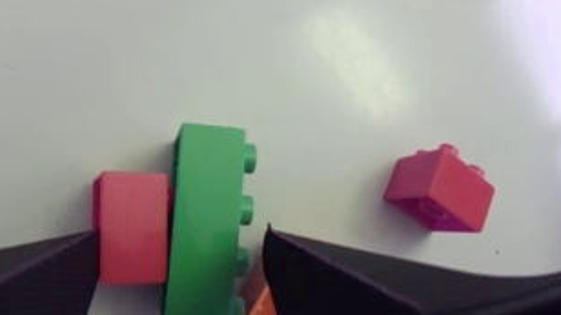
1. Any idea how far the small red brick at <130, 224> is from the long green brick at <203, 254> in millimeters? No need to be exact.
25 mm.
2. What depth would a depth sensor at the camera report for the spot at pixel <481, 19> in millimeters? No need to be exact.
198 mm.
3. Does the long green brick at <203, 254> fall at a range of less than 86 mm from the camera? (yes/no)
No.
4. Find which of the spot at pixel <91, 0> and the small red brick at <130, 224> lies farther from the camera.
The spot at pixel <91, 0>.
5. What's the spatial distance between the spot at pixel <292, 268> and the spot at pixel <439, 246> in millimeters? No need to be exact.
95 mm.
